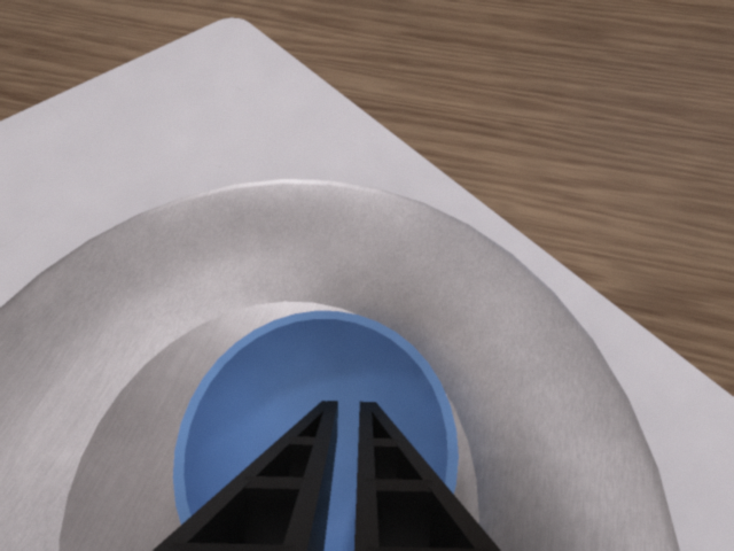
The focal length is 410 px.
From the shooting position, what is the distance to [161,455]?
140mm

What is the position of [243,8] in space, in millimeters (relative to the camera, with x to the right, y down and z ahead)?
(-84, -181, 277)

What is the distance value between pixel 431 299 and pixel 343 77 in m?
0.15

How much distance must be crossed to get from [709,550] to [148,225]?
0.748 ft

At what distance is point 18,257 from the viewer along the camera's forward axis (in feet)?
0.60

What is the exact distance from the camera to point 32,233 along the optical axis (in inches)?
7.50

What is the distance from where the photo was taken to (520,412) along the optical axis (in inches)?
5.47

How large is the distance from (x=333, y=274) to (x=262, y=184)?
0.165 ft

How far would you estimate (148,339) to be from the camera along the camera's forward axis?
0.16m

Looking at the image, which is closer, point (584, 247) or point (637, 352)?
point (637, 352)

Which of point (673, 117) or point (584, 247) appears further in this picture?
point (673, 117)

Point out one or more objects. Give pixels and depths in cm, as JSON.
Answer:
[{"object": "bowl", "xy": [294, 383], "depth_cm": 14.6}, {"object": "plate", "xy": [259, 262], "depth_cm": 17.0}]

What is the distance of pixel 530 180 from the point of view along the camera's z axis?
201 millimetres

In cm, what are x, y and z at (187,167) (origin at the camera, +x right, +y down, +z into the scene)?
(-9.2, -5.5, 20.9)

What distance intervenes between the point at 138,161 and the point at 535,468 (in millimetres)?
226

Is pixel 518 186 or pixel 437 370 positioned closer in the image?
pixel 437 370

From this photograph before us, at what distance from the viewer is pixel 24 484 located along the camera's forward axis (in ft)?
0.44

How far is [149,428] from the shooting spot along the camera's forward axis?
14.5 centimetres
